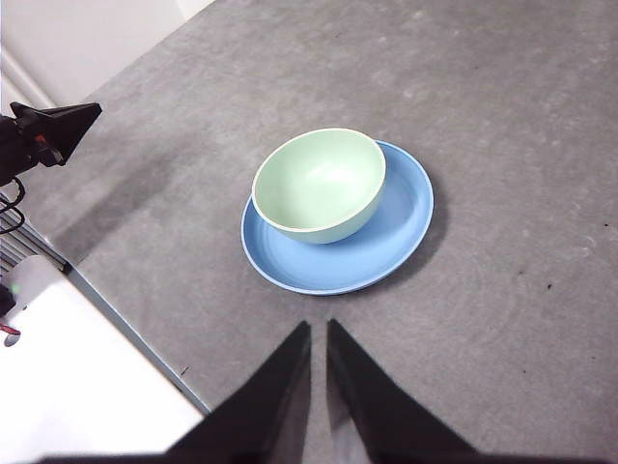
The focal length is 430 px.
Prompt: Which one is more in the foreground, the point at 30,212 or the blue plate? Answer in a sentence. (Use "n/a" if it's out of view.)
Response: In the depth comparison of the point at 30,212 and the blue plate, the closer one is the blue plate.

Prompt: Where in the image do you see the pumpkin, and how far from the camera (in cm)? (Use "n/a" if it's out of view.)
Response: n/a

